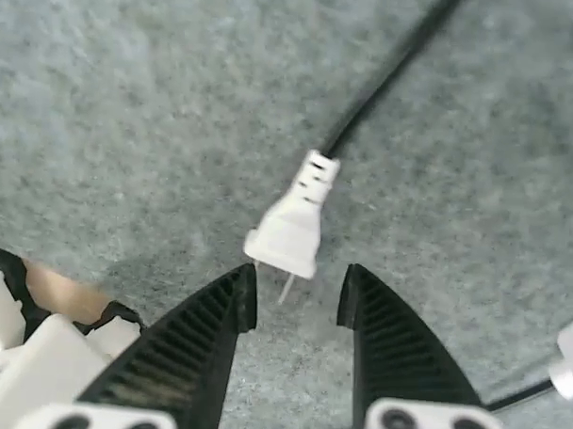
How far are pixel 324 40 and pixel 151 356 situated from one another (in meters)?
0.090

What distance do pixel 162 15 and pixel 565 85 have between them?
0.365ft

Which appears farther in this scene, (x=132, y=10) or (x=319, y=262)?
(x=319, y=262)

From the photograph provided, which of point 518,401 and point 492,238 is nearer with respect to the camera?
point 492,238

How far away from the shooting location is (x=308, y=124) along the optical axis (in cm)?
12.6

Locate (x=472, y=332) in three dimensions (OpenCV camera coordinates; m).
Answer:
(0.068, 0.044, 0.156)

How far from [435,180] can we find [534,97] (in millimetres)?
34

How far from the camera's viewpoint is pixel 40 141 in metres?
0.138

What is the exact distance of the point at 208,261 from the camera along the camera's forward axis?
153 mm

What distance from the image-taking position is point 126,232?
15.1 centimetres

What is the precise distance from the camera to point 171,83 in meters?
0.125

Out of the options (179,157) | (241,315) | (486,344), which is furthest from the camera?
(486,344)

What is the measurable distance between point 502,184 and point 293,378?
0.111 m

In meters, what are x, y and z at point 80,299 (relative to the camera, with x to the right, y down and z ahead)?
(-0.084, 0.035, 0.176)

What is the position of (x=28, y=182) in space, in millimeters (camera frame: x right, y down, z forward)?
(-87, -11, 146)

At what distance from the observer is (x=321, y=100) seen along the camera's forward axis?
12.3 cm

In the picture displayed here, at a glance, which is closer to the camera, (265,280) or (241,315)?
(241,315)

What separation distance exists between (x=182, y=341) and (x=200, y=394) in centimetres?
1.5

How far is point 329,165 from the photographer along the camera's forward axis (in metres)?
0.128

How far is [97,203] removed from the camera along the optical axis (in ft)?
0.481

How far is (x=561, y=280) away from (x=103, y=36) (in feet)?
0.534

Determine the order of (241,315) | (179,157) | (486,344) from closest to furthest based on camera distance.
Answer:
(241,315) < (179,157) < (486,344)

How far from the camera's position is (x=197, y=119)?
129 millimetres
